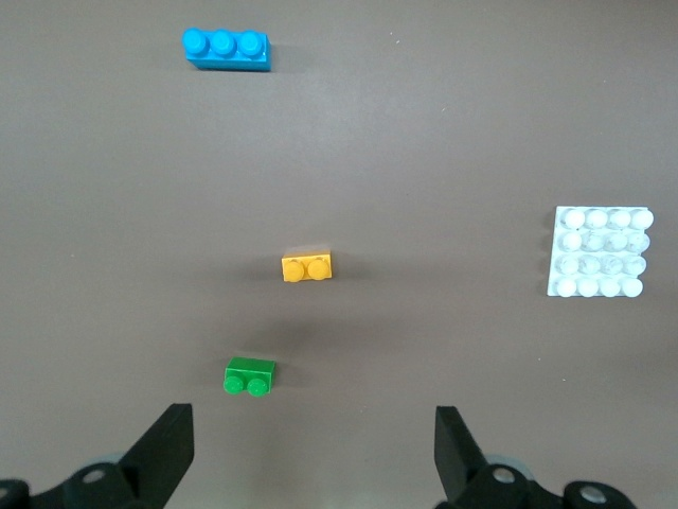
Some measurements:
Which way, up or down in the wrist camera picture, should the jaws move so they point straight at the yellow block @ column 300, row 265?
Answer:
up
According to the camera on the gripper, do we move up or down to point at the blue three-stud brick @ column 225, row 50?
Answer:
up
Looking at the image, is the green brick @ column 246, row 373 situated on the gripper's left or right?
Answer:
left
